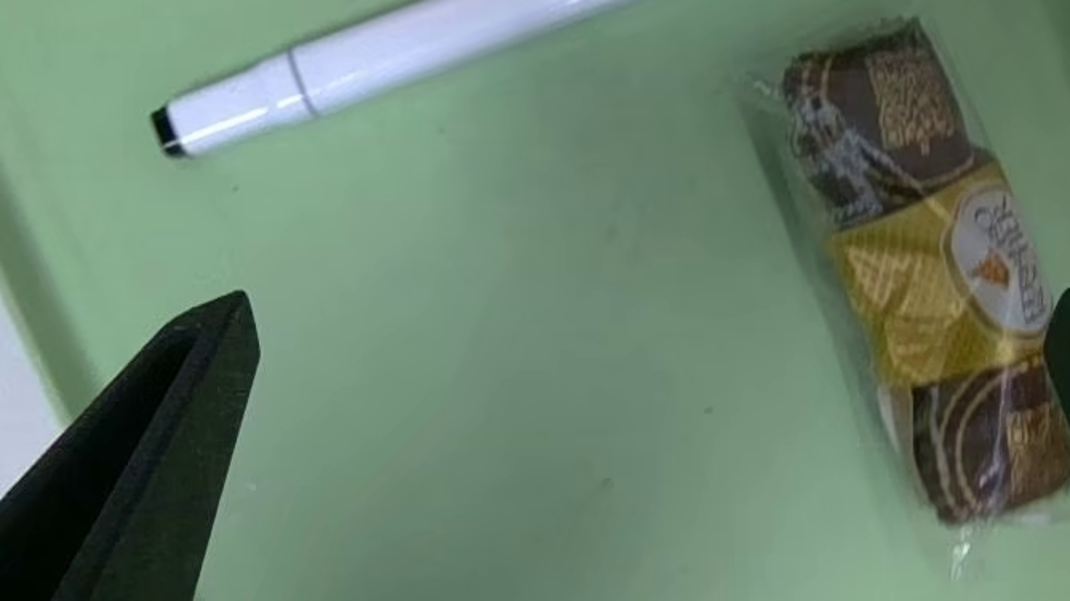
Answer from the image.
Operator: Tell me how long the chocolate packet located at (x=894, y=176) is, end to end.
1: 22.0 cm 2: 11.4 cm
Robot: 2: 11.4 cm
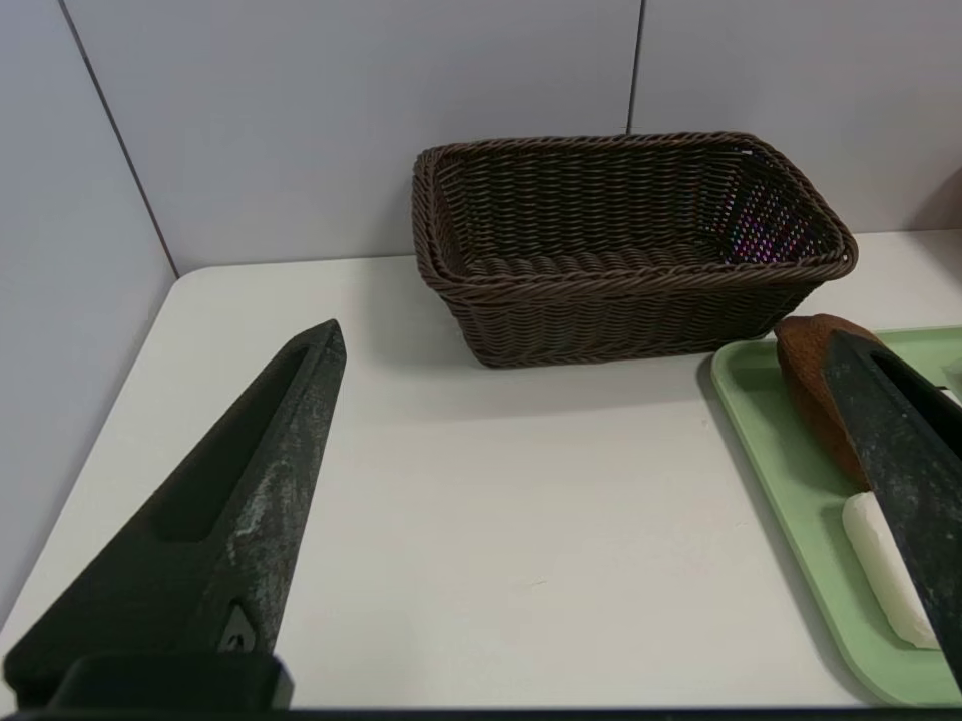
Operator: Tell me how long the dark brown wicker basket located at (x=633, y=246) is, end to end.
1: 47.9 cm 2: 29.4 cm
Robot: 2: 29.4 cm
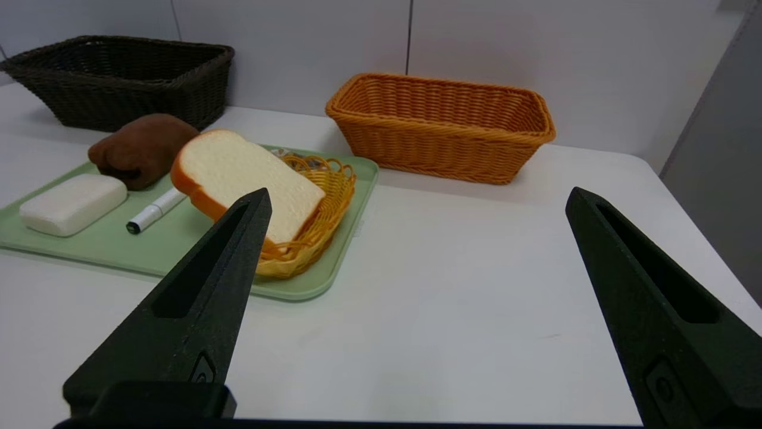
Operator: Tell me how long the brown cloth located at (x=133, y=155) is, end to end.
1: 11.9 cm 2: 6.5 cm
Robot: 1: 11.9 cm
